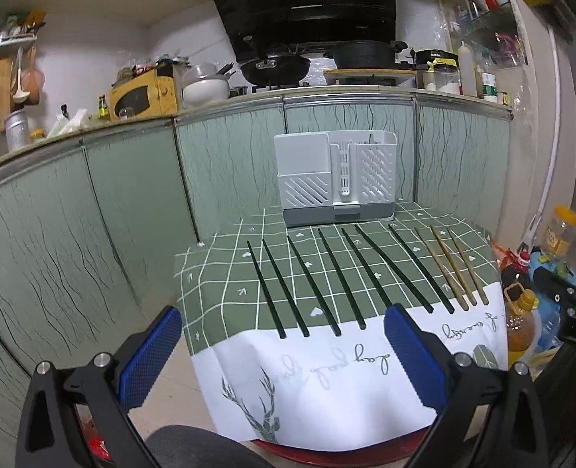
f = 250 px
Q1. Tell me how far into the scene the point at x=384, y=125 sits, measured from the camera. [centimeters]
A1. ~72.1 cm.

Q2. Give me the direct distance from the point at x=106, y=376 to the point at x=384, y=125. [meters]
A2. ~0.871 m.

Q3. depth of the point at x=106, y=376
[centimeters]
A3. ~5.2 cm.

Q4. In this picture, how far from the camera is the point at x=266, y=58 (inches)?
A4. ~31.7 in.

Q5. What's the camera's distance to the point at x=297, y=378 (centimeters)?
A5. ~20.8 cm.

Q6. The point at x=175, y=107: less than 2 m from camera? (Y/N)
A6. Y.

